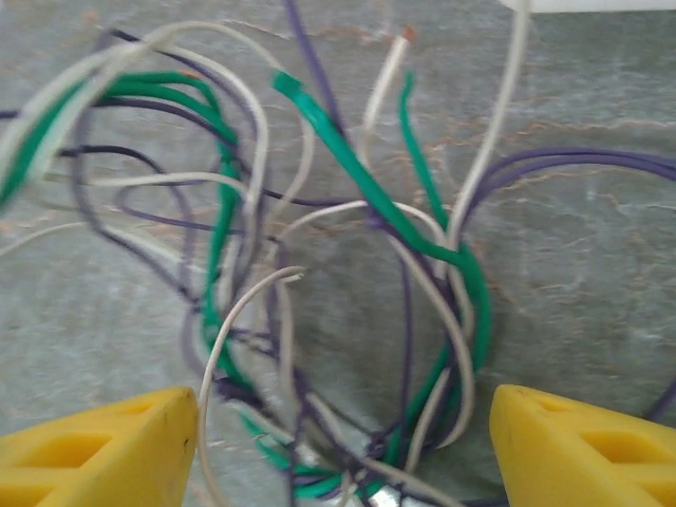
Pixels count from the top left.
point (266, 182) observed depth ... 0.162 metres.
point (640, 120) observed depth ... 0.103 metres.
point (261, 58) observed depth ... 0.177 metres.
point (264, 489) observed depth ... 0.136 metres.
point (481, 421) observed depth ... 0.108 metres.
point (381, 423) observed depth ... 0.121 metres.
